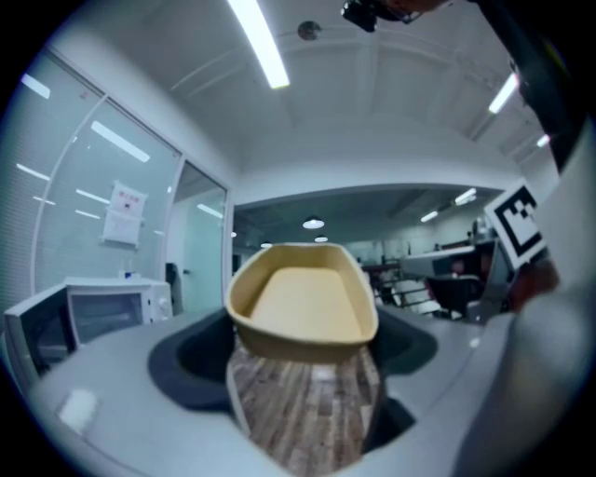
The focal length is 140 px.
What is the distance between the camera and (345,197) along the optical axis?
14.908 feet

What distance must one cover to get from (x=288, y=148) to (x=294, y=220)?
3.963 meters

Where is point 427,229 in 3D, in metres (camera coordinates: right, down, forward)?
(5.901, -0.412, 5.111)

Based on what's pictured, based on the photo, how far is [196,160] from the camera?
1375 millimetres

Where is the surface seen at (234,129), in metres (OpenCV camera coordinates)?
(-1.191, -1.988, 2.046)

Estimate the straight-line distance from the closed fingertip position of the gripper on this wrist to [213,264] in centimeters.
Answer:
201.9

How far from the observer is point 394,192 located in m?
4.199

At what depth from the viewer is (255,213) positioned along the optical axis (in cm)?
505.7

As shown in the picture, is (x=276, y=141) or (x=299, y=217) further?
(x=299, y=217)

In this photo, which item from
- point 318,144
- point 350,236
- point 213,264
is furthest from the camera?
point 350,236

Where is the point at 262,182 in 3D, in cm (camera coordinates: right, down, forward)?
(-60.5, -91.8, 214.4)

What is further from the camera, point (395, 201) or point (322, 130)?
point (395, 201)

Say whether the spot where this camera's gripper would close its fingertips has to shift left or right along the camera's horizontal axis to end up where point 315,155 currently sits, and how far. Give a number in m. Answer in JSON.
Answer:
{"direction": "right", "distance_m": 0.243}

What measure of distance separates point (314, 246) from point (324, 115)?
303.1cm

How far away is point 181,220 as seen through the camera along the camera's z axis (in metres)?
1.289

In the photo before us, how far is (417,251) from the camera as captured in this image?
203.52 inches

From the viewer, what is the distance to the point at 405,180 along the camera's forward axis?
166.8 cm

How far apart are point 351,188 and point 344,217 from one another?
14.321 feet

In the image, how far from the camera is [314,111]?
2005mm

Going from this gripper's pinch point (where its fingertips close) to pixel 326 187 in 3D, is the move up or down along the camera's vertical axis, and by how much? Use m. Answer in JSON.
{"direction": "up", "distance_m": 0.771}

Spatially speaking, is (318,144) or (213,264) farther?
(318,144)

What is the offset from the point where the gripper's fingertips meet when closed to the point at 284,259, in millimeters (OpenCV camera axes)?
(-26, -28, 60)

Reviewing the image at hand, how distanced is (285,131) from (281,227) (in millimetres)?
4577

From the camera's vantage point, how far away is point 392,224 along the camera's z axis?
18.301ft

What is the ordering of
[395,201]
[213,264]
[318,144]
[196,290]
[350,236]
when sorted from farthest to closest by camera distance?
1. [350,236]
2. [395,201]
3. [318,144]
4. [213,264]
5. [196,290]

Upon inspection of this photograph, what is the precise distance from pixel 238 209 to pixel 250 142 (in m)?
1.437

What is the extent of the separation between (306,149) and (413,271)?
2466 mm
